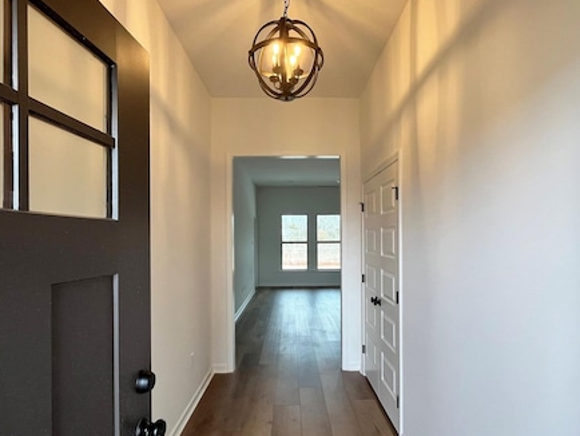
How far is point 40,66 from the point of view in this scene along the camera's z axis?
0.81m

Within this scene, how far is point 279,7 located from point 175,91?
93cm

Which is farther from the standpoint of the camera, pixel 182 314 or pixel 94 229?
pixel 182 314

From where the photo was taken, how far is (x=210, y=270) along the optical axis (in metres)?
4.03

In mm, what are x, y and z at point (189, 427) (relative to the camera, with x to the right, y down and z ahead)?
(-742, 1552, 2895)

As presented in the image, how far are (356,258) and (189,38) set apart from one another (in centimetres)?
248

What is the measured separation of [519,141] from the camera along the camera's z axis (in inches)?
51.3

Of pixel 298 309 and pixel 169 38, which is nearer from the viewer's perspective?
pixel 169 38

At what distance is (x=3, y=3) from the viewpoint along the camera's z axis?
711mm

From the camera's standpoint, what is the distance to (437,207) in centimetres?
204

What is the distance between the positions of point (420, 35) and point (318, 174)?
6.61 m

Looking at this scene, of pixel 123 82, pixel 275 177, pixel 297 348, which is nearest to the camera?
pixel 123 82

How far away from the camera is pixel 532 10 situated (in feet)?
4.10

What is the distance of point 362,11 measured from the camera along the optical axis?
2.65m

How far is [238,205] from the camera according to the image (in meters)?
7.72

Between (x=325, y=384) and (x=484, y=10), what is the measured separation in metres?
3.21

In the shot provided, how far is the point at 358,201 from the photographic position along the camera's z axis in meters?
4.14

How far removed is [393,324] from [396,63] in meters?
1.84

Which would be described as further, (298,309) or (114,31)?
(298,309)

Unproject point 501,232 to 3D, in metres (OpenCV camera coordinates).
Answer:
(0.77, 0.05, 1.41)

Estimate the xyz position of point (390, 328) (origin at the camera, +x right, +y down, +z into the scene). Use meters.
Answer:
(0.76, 0.83, 2.93)

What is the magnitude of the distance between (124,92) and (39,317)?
0.61m

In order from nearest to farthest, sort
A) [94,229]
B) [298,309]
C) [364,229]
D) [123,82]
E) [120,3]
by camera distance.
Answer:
1. [94,229]
2. [123,82]
3. [120,3]
4. [364,229]
5. [298,309]
